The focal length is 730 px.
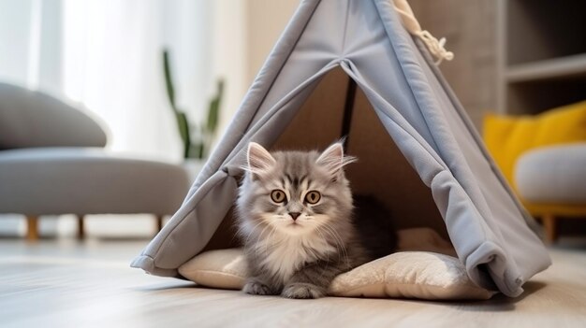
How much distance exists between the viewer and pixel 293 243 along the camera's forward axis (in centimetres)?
173

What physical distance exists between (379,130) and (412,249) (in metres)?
0.39

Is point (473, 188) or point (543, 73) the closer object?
point (473, 188)

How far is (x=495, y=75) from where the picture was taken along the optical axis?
462 centimetres

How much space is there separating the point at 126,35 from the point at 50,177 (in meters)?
1.49

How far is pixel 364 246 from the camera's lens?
192cm

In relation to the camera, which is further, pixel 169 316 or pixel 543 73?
pixel 543 73

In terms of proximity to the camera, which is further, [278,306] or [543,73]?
[543,73]

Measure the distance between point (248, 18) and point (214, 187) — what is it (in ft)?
12.7

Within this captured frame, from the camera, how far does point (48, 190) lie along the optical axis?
3.57 m

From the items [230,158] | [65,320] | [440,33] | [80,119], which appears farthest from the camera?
[440,33]

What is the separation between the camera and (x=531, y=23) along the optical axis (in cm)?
456

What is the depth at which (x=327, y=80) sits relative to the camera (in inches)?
88.0

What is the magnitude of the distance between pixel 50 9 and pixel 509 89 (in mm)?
2833

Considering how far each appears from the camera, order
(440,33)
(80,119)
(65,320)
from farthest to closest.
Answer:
(440,33) > (80,119) > (65,320)

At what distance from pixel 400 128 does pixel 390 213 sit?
0.73 m

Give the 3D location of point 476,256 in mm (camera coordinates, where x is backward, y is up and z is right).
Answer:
(-1435, -183, 363)

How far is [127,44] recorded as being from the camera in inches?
187

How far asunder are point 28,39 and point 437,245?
115 inches

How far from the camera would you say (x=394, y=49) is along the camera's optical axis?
6.06 feet

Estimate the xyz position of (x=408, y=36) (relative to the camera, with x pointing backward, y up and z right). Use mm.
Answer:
(-1925, 337, 306)

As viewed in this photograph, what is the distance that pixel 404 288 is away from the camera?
166cm

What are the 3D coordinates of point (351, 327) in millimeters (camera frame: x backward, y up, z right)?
(-1307, -294, 105)
